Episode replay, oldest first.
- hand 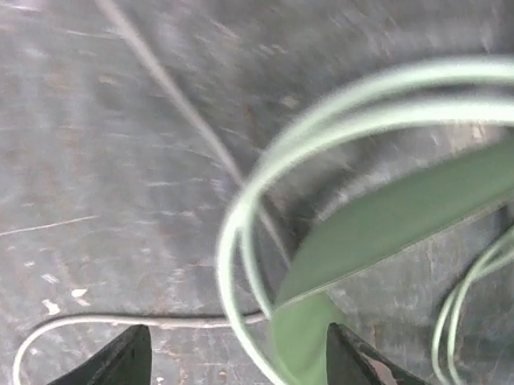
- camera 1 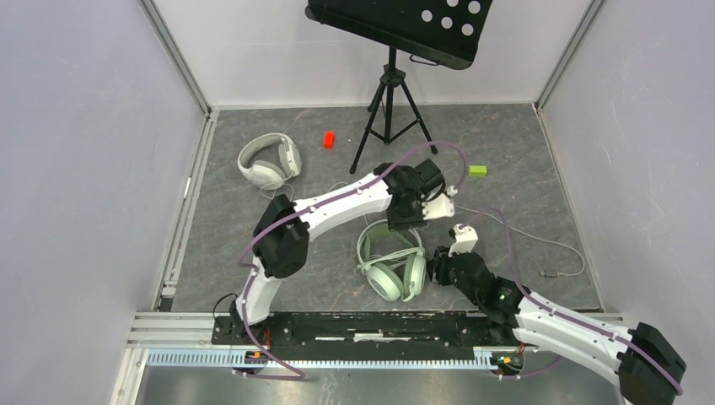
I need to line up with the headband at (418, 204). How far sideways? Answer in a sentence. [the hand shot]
I need to move sideways to line up with the headband at (418, 204), and the move is 0.055 m to the right.

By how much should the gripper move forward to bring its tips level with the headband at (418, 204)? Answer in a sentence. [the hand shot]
Depth-wise, along the approach, the headband at (418, 204) lies in front of the fingers by 0.032 m.

